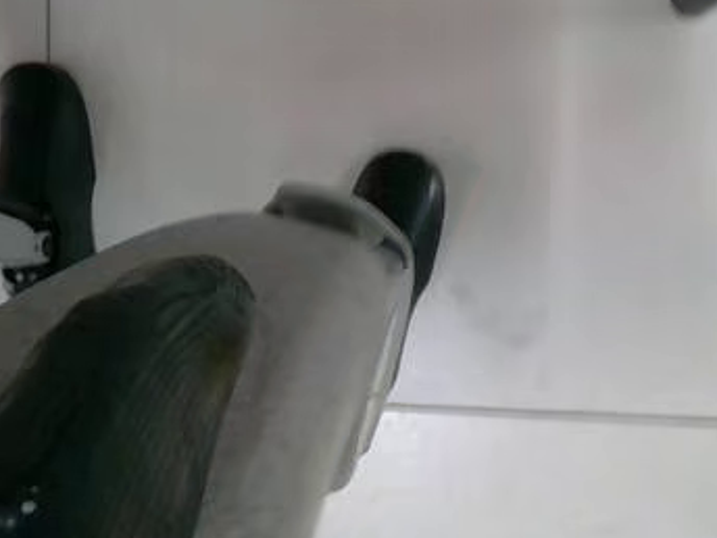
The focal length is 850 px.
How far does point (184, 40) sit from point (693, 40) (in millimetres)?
366

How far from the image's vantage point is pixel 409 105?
1.952 feet

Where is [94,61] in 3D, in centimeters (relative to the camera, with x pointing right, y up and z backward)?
(-19.4, 15.4, -62.1)

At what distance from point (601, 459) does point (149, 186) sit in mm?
389

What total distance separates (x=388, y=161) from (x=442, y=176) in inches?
1.64

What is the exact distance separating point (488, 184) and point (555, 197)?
49mm

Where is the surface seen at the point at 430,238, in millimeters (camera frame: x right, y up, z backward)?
(50, 22, -589)

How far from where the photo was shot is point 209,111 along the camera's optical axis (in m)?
0.616

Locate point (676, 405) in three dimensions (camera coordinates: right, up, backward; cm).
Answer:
(22.9, -9.8, -60.4)

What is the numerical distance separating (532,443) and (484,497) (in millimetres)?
54

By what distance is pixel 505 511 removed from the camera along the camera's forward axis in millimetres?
635

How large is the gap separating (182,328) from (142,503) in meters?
0.018

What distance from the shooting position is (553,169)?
1.935 ft

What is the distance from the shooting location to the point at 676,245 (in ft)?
1.928

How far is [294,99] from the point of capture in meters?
0.606

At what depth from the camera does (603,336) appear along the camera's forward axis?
1.978 ft

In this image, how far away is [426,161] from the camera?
594 mm

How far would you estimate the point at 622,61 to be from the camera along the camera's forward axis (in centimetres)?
57.3
